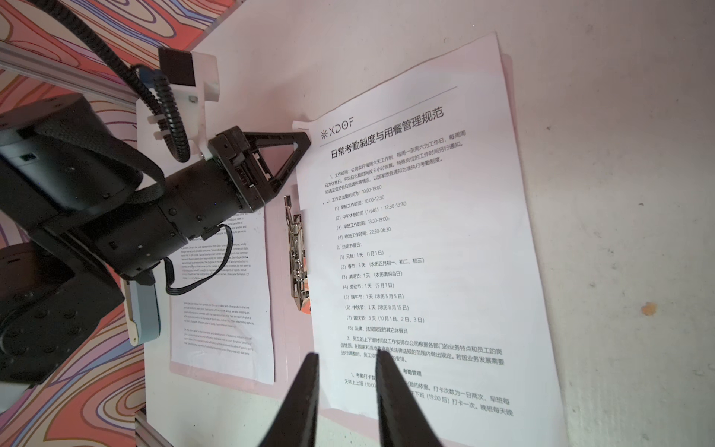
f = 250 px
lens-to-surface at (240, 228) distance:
372 mm
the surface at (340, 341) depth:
272 mm
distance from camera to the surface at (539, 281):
178 mm
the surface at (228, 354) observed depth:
387 mm
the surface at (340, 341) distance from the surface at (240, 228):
213 mm
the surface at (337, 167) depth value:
275 mm
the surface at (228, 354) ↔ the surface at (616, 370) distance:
431 mm
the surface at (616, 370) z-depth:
157 mm
